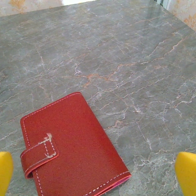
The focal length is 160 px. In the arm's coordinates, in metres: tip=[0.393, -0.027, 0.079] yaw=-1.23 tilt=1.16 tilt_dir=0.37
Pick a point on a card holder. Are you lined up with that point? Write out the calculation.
Card holder: at (71, 141)
Spot straight below the gripper: (98, 180)
Offset right in the image ≈ -0.024 m
Offset up in the image ≈ 0.034 m
Image right, in the arm's axes = (cos(yaw), sin(yaw)) = (cos(-1.23), sin(-1.23)) = (0.334, -0.942)
Image up, in the arm's axes = (-sin(yaw), cos(yaw)) = (0.942, 0.334)
Move = offset right × image right + offset up × image up = -0.024 × (0.334, -0.942) + 0.034 × (0.942, 0.334) = (0.024, 0.034) m
New position = tip + move = (0.393, -0.027) + (0.024, 0.034) = (0.417, 0.007) m
Distance to move = √(0.024² + 0.034²) = 0.042 m
Lined up (within 0.02 m)? 0.042 ≥ 0.02, so no
